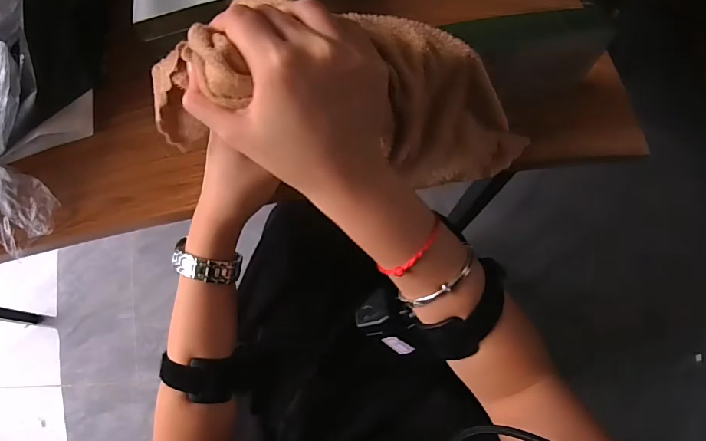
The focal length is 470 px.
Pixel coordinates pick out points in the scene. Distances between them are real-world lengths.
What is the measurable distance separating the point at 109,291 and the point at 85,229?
3.001 feet

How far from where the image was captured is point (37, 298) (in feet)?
3.489

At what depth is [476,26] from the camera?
29.3cm

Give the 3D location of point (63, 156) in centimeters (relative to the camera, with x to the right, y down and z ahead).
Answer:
(-26.5, -7.0, 37.9)

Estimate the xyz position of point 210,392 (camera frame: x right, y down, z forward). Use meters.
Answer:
(-0.105, 0.127, 0.323)

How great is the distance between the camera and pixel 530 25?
0.299 m

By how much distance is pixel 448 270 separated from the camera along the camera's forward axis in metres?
0.295

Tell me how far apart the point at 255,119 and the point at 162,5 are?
17.8cm

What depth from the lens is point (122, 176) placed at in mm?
376

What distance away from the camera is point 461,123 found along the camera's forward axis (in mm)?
348

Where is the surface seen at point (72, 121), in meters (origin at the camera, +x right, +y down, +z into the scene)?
(-0.247, -0.100, 0.368)

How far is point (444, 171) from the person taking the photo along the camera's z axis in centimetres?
37.1

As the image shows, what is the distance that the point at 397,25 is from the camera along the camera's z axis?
283mm

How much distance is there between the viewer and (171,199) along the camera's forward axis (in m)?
0.366
